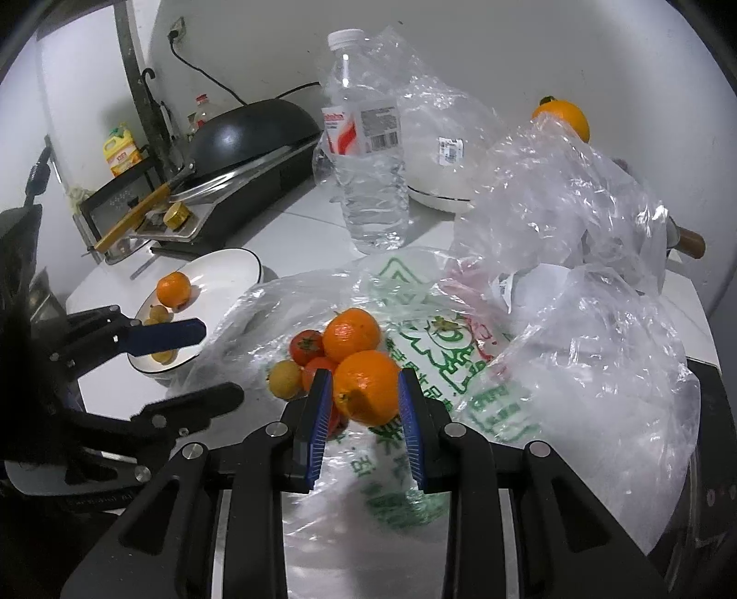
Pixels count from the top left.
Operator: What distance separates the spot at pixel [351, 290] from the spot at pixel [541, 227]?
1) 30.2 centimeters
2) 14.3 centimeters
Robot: 2) 14.3 centimeters
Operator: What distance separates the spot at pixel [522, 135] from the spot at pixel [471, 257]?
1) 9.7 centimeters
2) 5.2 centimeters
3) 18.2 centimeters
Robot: 1) 9.7 centimeters
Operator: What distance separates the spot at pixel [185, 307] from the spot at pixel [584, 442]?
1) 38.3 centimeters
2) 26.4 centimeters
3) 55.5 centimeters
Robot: 1) 38.3 centimeters
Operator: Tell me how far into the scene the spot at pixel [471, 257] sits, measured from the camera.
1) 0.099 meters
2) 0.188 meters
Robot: 2) 0.188 meters
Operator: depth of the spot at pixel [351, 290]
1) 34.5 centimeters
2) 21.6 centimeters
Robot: 2) 21.6 centimeters
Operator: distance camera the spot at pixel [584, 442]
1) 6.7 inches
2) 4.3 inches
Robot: 2) 4.3 inches
